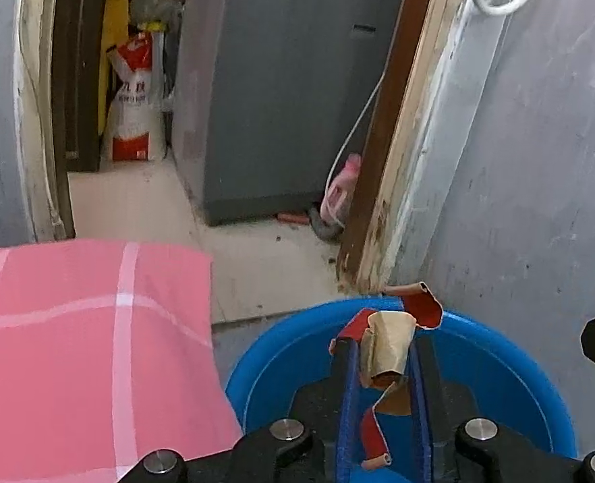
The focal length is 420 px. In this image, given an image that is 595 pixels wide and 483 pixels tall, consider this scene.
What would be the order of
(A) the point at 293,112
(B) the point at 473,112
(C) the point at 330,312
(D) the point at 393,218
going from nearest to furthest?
1. (C) the point at 330,312
2. (B) the point at 473,112
3. (D) the point at 393,218
4. (A) the point at 293,112

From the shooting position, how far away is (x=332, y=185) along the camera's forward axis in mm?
1178

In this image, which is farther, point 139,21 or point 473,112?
point 139,21

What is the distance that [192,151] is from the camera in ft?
3.79

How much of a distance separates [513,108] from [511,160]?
103 millimetres

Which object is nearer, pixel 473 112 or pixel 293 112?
pixel 473 112

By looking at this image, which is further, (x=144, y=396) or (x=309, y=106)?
(x=309, y=106)

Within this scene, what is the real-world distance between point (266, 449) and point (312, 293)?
0.94 m

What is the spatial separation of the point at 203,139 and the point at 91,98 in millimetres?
548

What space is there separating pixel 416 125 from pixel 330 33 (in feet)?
1.27

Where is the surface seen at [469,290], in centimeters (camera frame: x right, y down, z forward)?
(36.6, 10.7, 83.2)

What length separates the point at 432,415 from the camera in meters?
0.08

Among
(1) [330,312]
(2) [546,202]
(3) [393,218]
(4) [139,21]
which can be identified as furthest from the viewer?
(4) [139,21]

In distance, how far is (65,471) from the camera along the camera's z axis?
0.13 metres

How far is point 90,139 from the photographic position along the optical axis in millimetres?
1303

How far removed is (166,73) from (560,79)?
1292mm

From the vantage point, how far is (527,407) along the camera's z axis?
0.940ft

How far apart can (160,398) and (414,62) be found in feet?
2.46

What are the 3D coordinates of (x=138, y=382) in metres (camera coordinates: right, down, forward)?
(-0.074, 0.062, 0.170)

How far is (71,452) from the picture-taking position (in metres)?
0.14

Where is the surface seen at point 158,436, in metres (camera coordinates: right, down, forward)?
(-0.060, 0.078, 0.150)

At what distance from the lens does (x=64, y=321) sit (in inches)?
7.77

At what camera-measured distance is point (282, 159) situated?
1.13m
